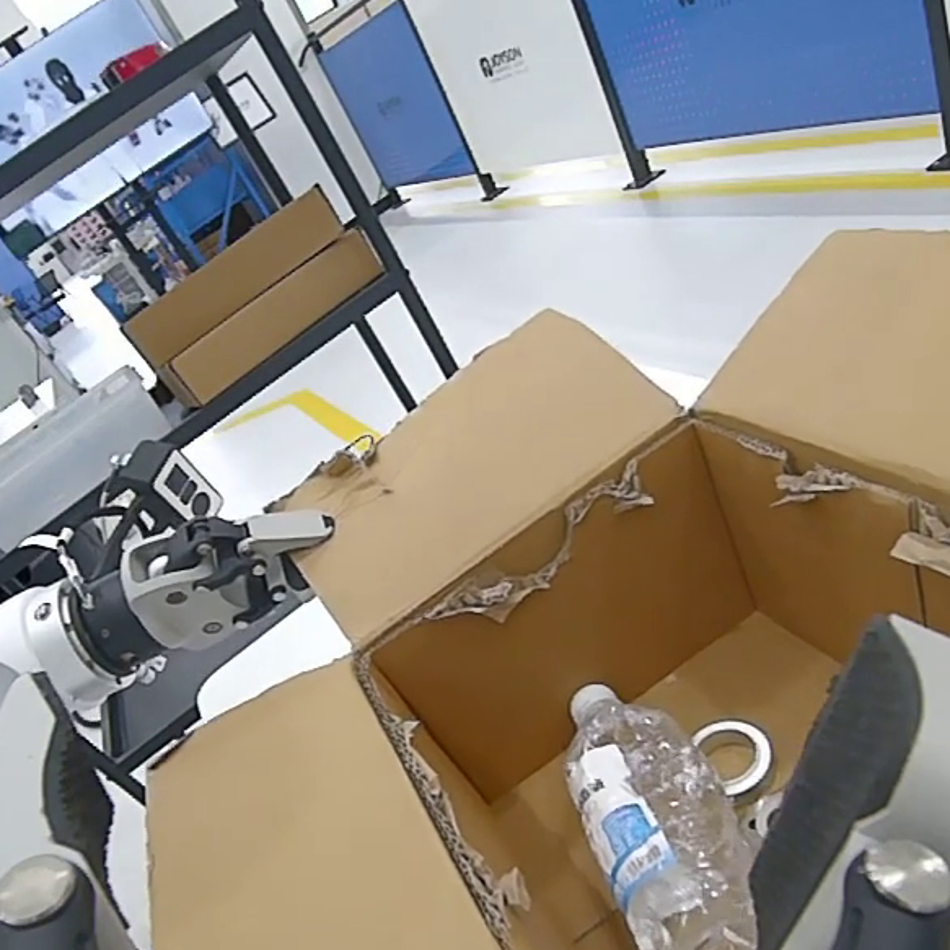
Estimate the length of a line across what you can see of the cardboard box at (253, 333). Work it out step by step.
Real span ≈ 29.9 cm
Edge pixels: (175, 391), (371, 247)
Apparent span = √((371 - 175)² + (391 - 247)²) = 243 px
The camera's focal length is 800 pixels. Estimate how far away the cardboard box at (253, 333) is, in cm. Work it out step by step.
Depth = focal length · real span / apparent span = 800 · 29.9 / 243 = 98.4 cm
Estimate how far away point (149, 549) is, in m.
0.448
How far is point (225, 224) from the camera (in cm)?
317.2
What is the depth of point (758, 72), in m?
2.276
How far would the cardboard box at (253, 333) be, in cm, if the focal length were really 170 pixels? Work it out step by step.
Depth = focal length · real span / apparent span = 170 · 29.9 / 243 = 20.9 cm
